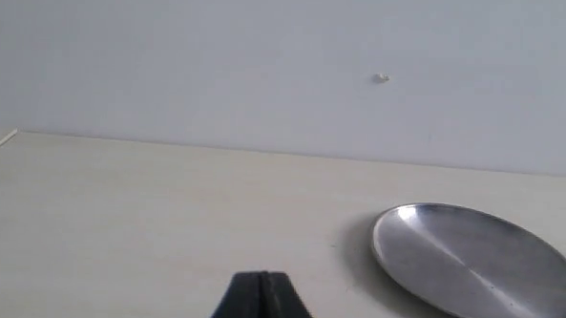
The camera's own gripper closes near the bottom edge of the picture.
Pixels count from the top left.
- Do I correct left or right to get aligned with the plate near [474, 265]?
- Right!
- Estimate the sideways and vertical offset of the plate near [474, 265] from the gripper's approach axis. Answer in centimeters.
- Shift 22.1 cm right and 18.1 cm down.
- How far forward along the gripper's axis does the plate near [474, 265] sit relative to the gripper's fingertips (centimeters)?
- It's 32.7 cm.
